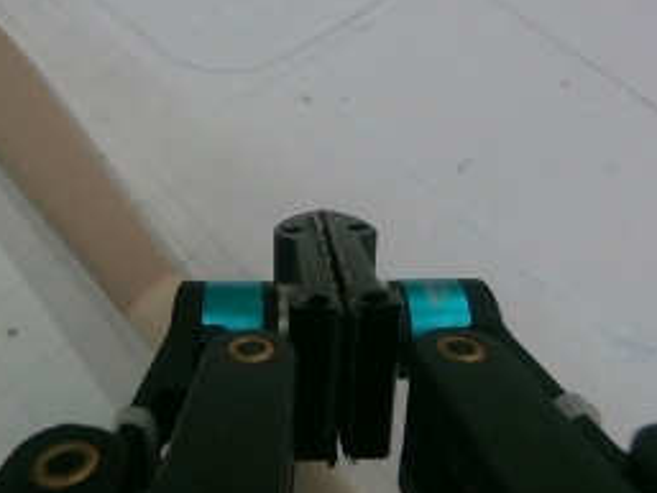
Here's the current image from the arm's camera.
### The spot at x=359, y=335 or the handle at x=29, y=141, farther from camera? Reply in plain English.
It's the handle at x=29, y=141.

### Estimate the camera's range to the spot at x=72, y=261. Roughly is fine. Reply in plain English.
13 cm or so.

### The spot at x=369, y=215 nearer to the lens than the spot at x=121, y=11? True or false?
True.

